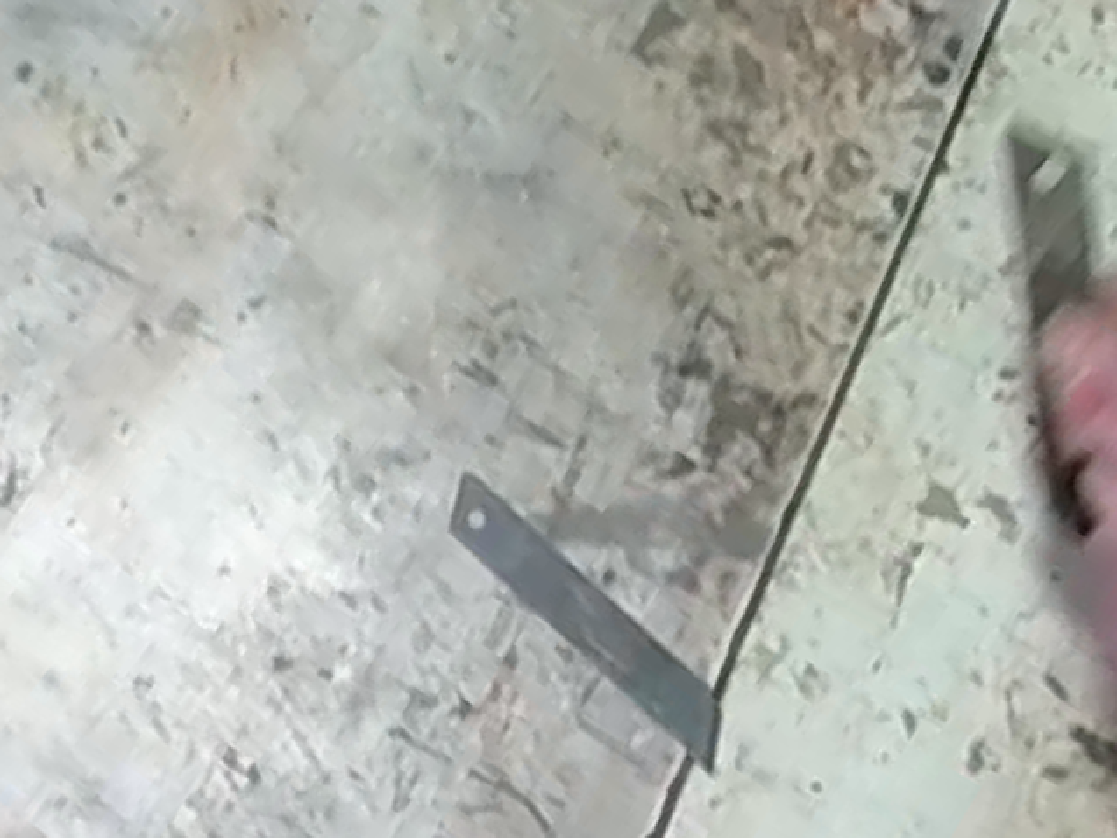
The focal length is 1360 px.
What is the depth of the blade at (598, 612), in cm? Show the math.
Edge pixels: (455, 496), (718, 740)
Physical size ≈ 10.3 cm
Apparent size = √((718 − 455)² + (740 − 496)²) = 359 px
Distance = focal length × physical size / apparent size = 1360 × 10.3 / 359 = 39.0 cm
